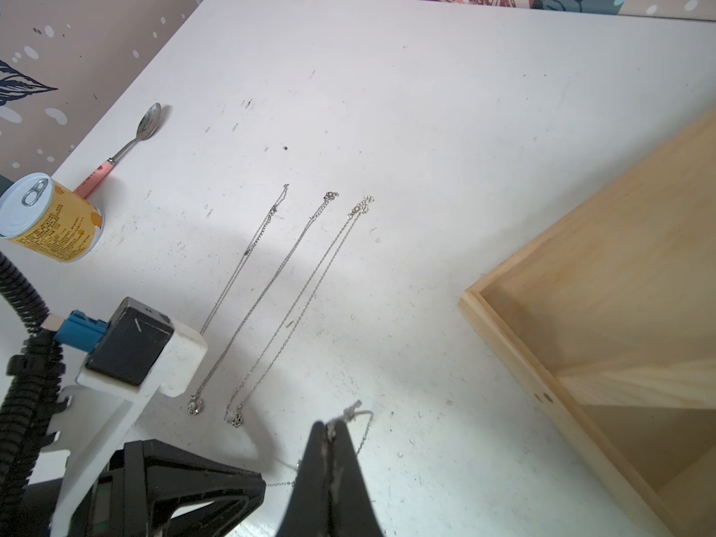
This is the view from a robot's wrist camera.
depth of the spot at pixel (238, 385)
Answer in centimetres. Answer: 24.8
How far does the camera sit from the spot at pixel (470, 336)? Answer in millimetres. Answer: 241
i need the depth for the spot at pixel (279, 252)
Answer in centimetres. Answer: 29.1
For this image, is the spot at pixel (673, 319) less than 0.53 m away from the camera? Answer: yes
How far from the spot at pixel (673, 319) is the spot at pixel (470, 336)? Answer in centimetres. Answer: 13.0
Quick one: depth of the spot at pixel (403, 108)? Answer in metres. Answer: 0.336
